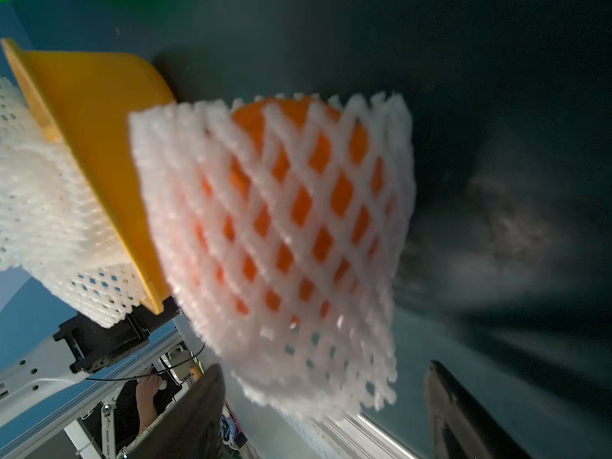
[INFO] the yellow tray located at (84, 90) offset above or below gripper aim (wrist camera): up: 3.3 in
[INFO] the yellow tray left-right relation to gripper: left
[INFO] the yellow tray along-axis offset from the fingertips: 3.5 in
